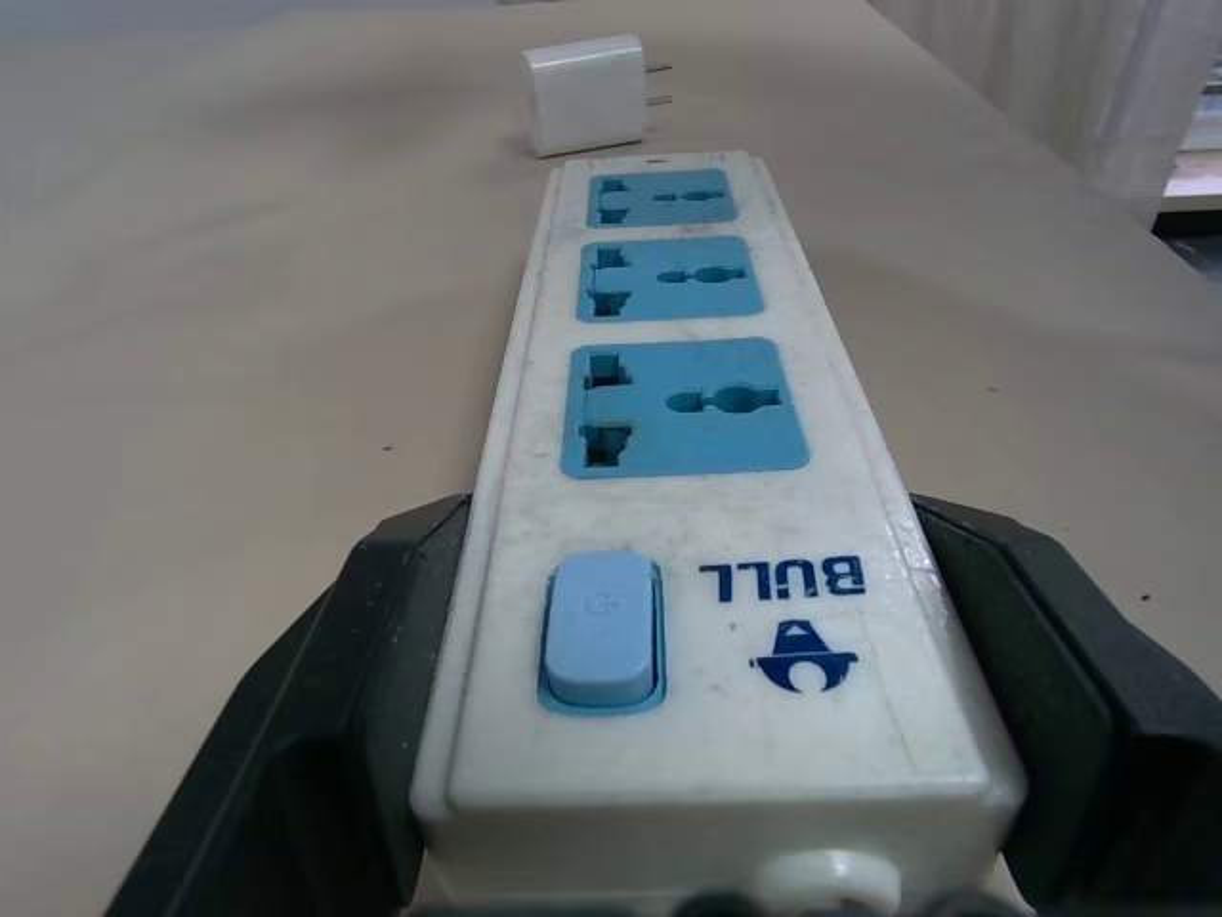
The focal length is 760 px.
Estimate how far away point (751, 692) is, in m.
0.070
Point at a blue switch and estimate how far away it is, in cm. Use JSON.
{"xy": [604, 610], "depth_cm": 7.4}
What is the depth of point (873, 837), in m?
0.065
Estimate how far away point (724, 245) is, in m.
0.147
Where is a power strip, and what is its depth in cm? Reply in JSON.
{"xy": [694, 520], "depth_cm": 8.8}
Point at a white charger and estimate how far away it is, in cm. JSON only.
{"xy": [587, 85], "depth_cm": 26.1}
